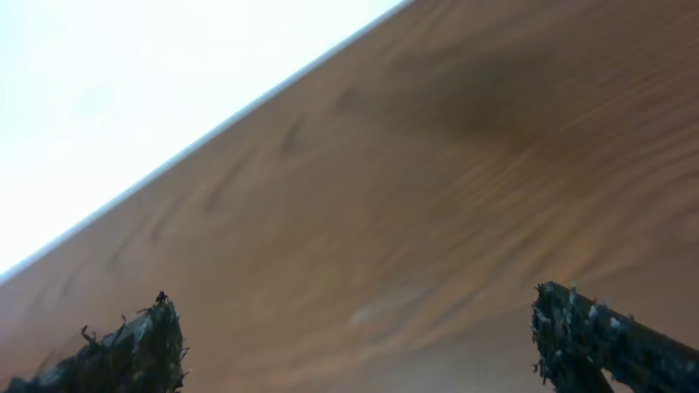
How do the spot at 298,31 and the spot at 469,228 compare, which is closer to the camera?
The spot at 469,228.

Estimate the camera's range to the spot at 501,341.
Approximately 28.6 cm.

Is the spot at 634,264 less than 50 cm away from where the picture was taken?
Yep.

